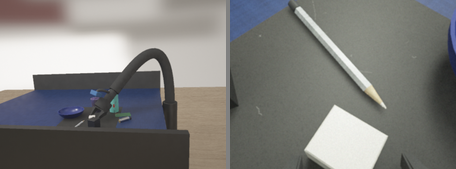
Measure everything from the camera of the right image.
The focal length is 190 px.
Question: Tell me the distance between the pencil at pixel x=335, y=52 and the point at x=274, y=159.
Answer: 9.4 centimeters.

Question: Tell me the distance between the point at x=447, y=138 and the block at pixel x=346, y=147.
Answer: 8.2 centimeters.

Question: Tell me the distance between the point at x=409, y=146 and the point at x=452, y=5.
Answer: 16.8 centimeters.

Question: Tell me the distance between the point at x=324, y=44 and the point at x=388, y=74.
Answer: 6.2 centimeters.

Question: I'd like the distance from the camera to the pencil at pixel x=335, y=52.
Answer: 15.9 centimeters.

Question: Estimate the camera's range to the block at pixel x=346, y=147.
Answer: 10.3 centimeters.

